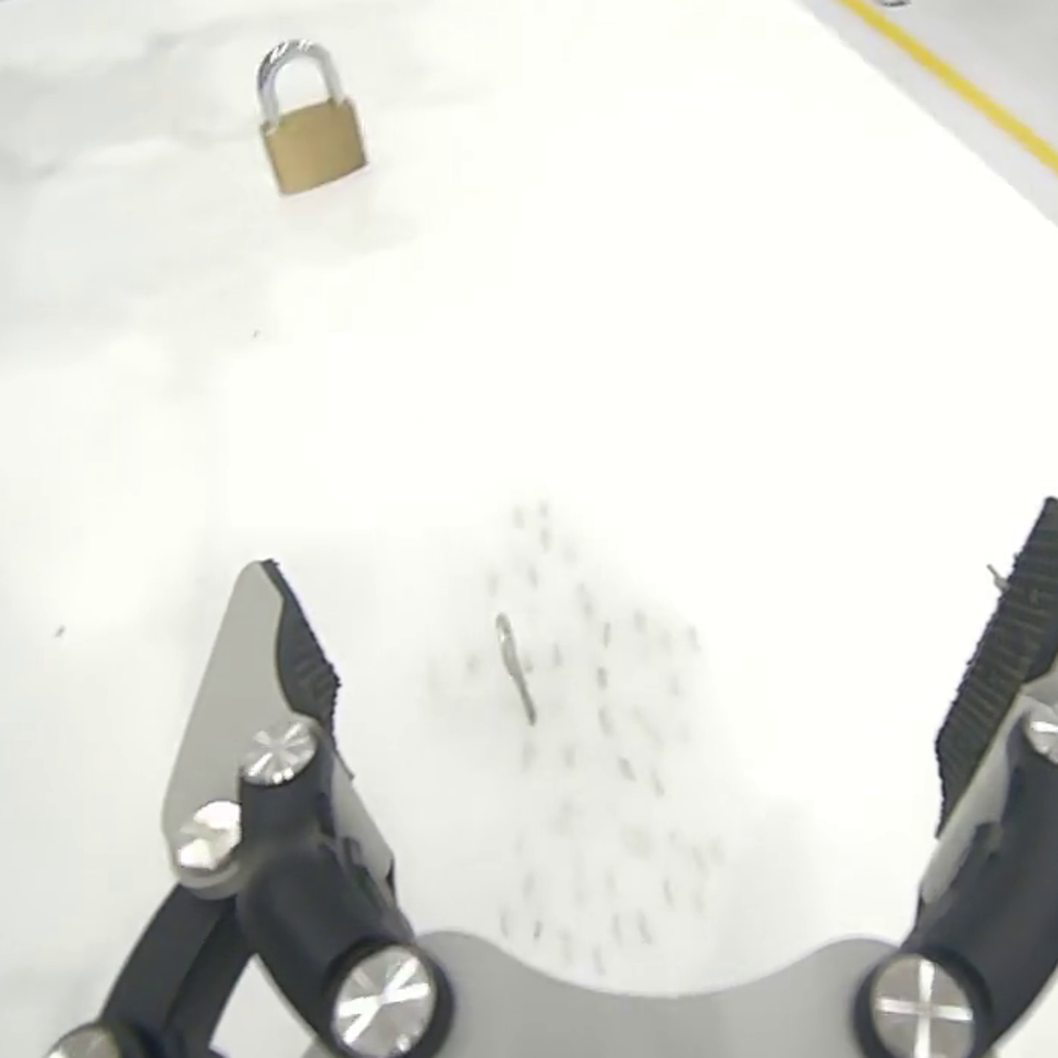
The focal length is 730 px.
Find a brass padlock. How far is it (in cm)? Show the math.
Location: (318, 140)
Endpoints: (261, 127), (346, 99)
Apparent size = sqrt((346 - 261)^2 + (127 - 99)^2) = 89 px
Actual size ≈ 4.3 cm
Distance = focal length * actual size / apparent size = 730 * 4.3 / 89 = 35.3 cm
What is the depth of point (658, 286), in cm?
34.4
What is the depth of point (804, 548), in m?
0.274
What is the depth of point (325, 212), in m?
0.347
